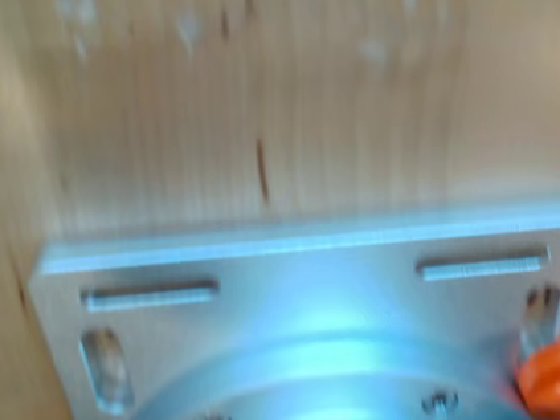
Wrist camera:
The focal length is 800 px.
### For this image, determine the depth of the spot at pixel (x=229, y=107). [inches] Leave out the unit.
6.4

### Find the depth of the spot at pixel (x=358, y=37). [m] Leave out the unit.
0.154

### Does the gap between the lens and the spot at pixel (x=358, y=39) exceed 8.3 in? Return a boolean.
false

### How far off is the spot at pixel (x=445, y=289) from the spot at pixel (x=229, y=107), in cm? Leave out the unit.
6.8

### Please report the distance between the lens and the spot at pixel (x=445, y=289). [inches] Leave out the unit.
7.4

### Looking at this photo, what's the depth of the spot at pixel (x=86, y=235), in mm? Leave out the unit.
180

